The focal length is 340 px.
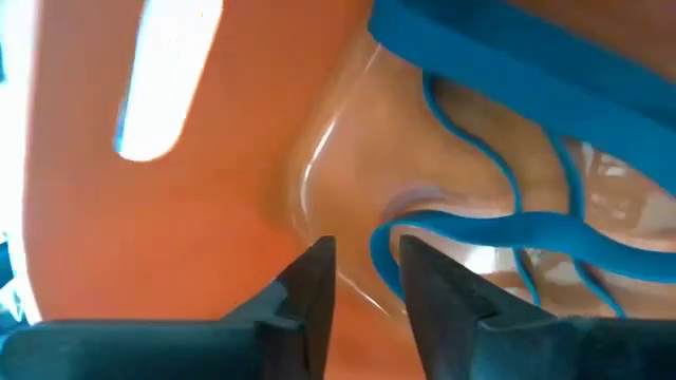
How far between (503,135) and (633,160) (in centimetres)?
4.2

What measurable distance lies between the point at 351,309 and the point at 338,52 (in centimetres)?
12.6

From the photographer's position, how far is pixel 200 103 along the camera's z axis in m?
0.113

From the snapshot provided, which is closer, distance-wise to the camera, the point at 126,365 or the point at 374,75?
the point at 126,365

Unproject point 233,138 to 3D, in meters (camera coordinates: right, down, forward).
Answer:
(-0.042, -0.022, 0.136)

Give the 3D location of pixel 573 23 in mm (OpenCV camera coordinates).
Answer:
(81, -59, 117)

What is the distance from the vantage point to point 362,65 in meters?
0.155

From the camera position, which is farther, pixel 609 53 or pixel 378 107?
pixel 378 107

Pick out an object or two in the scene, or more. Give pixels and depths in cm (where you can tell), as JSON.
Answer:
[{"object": "blue rubber band", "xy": [496, 228]}, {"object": "orange basket", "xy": [158, 211], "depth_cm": 12.9}]

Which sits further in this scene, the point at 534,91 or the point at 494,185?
the point at 494,185

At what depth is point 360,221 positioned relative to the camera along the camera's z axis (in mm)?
176

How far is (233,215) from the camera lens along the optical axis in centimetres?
16.0

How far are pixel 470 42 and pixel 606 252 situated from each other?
9.1cm

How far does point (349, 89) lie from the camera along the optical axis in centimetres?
16.0

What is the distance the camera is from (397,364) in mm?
170

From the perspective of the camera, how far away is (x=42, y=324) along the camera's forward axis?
0.114ft

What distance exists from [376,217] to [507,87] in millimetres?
83

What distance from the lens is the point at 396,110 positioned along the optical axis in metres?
0.155
